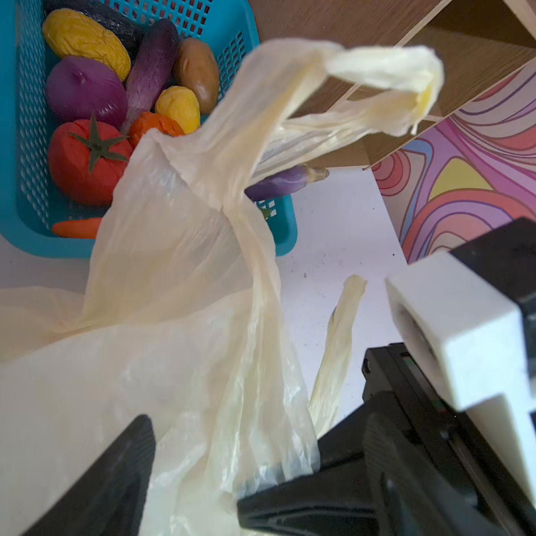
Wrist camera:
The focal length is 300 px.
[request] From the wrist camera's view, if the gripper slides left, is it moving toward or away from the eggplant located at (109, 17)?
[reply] Toward
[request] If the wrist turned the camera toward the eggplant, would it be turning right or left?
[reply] Left
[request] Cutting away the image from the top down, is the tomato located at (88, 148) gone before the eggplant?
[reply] No
